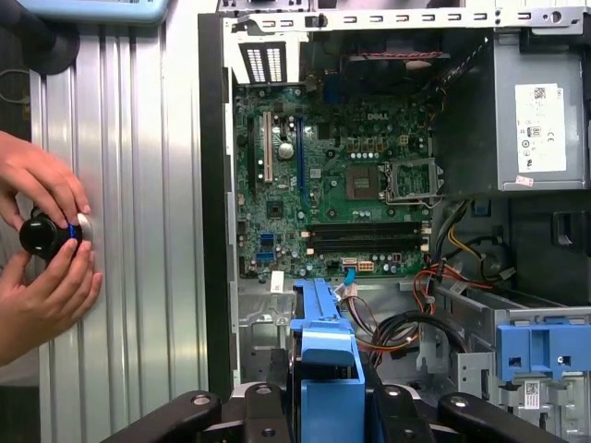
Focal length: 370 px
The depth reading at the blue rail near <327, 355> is 12 centimetres.
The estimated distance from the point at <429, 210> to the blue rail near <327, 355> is 38 centimetres.
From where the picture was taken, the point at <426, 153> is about 46 centimetres away.
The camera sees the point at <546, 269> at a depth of 40 centimetres.
